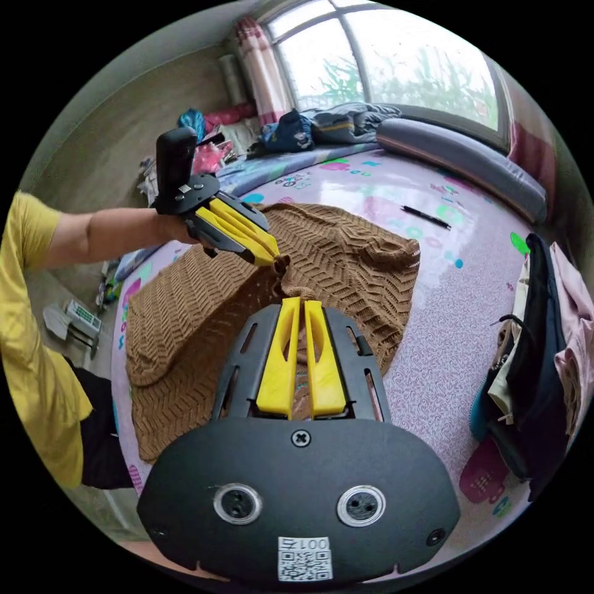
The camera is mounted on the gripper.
**Question:** Estimate depth: the black pen @ column 426, row 216. Answer in inches.
**Answer:** 13.0 inches.

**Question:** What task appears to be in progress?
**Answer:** Handling or folding a brown knitted item

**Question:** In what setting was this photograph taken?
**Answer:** The photograph shows an indoor room with a bed beside a large window.

**Question:** Could you estimate how far the spot at pixel column 314, row 221 is from the camera? Answer in inches.
**Answer:** 14.5 inches.

**Question:** Give me the range from the camera to the spot at pixel column 322, row 181. Answer in inches.
**Answer:** 20.7 inches.

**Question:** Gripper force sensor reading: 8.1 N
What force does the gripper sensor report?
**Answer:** The gripper force sensor reports 8.1 N.

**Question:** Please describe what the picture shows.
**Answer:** Two grippers with yellow fingers, one of them held by a person in a yellow top, are positioned at a brown knitted item on a patterned bed, with other clothes and fabric items around it.

